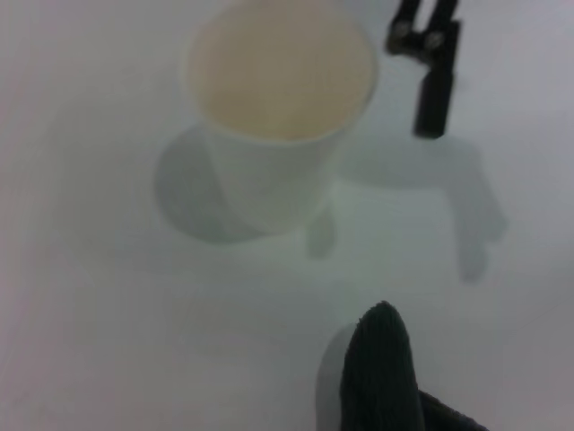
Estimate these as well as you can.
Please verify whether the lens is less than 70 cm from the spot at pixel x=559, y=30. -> yes
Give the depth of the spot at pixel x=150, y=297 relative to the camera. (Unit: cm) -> approximately 24 cm
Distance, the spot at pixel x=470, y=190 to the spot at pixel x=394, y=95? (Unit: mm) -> approximately 68 mm
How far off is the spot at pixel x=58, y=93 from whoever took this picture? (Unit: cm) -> approximately 29 cm
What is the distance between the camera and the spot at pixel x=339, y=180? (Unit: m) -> approximately 0.27 m
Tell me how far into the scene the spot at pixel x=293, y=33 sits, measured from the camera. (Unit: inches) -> approximately 8 in
